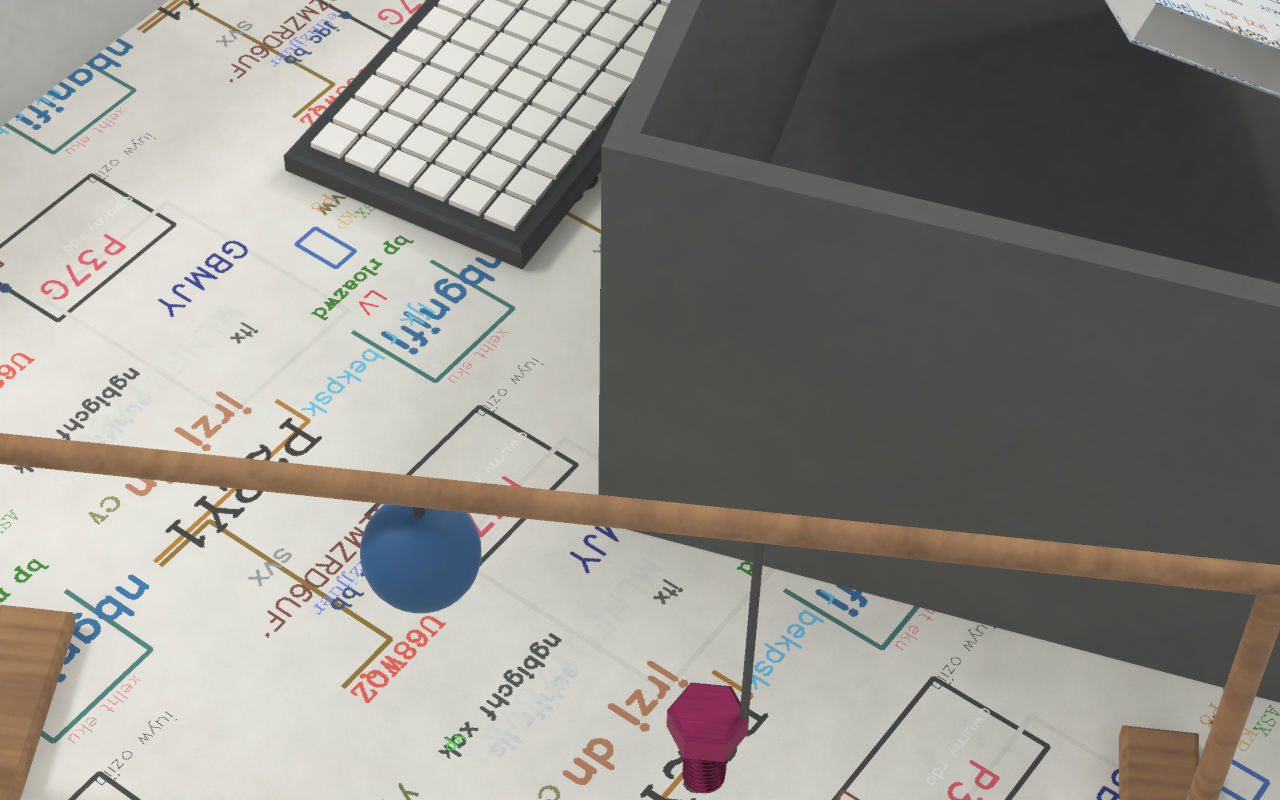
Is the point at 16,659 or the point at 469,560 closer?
the point at 469,560

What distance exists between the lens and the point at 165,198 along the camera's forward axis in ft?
3.94

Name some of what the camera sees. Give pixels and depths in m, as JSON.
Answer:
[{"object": "ball", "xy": [420, 557], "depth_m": 0.820}]

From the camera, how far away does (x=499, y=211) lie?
117.7cm

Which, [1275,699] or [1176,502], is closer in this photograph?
[1176,502]

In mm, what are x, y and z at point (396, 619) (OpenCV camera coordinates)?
(-100, 90, 1049)

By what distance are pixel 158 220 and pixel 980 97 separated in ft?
1.31

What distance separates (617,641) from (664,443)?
0.08m

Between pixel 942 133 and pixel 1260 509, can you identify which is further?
pixel 942 133

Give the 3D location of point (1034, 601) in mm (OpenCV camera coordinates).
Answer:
(159, 81, 1030)

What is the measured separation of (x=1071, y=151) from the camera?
4.031 feet

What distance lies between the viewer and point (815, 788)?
100.0 centimetres

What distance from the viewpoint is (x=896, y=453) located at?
0.99 m

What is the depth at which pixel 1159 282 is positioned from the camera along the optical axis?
2.884 feet

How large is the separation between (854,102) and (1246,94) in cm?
19.3

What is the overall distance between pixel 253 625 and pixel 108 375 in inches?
6.07

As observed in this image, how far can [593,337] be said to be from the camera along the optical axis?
1151mm

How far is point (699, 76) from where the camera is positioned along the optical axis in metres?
1.00
